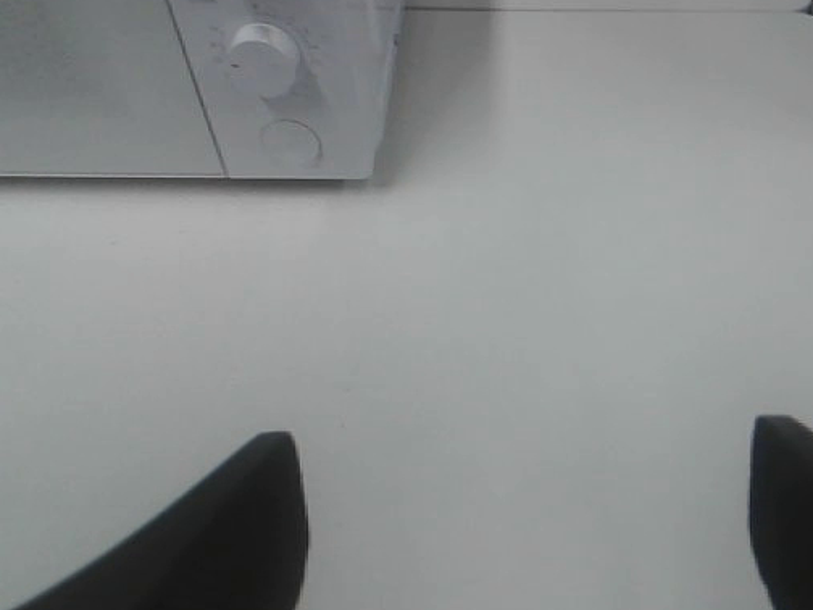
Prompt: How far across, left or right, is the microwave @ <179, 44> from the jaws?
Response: 180 mm to the left.

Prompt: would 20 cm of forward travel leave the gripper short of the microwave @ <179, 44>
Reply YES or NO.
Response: YES.

